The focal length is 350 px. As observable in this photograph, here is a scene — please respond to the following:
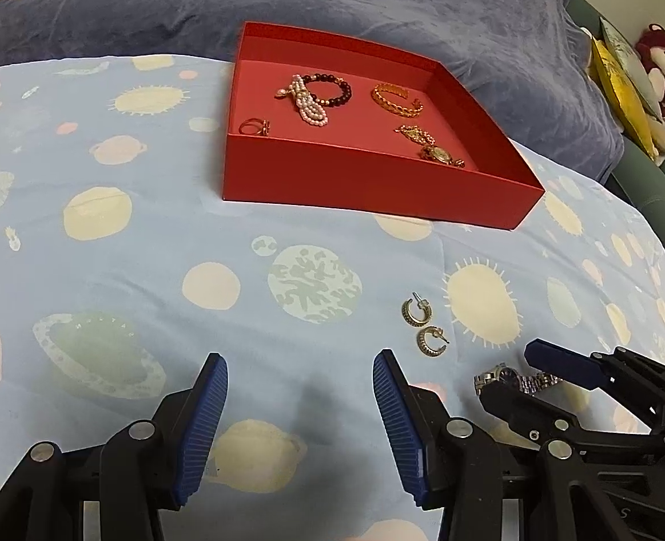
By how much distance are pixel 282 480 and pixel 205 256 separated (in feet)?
0.391

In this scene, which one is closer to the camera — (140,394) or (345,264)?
(140,394)

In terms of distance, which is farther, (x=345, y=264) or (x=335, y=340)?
(x=345, y=264)

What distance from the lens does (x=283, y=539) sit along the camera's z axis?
0.113 m

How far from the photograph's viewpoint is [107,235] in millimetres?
169

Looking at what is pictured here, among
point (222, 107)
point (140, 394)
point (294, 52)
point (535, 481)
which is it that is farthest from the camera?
point (294, 52)

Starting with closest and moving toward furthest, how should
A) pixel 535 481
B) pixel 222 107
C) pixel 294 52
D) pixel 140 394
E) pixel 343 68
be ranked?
pixel 535 481, pixel 140 394, pixel 222 107, pixel 294 52, pixel 343 68

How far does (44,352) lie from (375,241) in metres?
0.199

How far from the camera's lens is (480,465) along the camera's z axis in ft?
0.214

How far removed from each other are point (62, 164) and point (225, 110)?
0.463ft

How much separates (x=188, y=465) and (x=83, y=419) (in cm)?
8.6

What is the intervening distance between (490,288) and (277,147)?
16.9 cm

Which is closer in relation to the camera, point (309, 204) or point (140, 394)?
point (140, 394)

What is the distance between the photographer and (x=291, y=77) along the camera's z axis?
13.14 inches

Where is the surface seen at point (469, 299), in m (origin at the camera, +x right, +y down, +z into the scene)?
(0.090, 0.018, 0.220)

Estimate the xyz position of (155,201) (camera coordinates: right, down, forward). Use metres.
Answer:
(-0.106, -0.042, 0.192)

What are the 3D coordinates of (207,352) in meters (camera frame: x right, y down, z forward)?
(-0.056, 0.037, 0.152)

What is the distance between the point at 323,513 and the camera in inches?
4.90

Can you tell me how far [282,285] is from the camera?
0.185 metres

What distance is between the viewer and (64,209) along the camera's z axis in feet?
0.551

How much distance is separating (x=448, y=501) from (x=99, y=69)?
1.385 feet

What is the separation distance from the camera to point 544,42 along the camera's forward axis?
3.106 ft

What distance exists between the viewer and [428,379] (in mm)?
178
